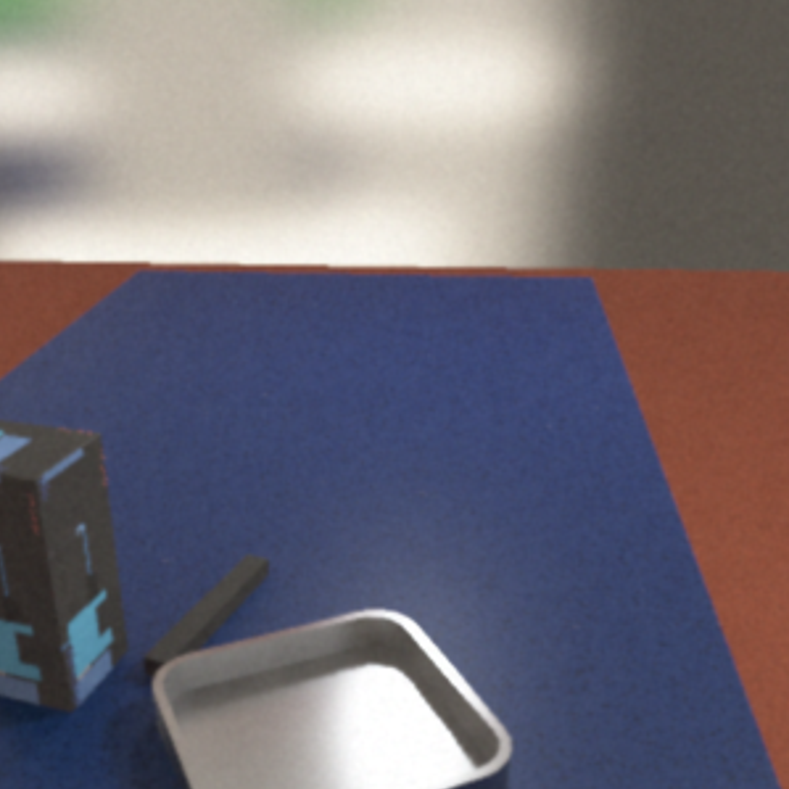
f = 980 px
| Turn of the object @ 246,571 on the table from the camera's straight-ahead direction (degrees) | 20 |
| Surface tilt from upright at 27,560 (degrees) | 0 |
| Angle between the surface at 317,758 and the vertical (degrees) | 90 |
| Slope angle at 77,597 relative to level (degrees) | 90 |
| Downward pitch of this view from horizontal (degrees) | 21 |
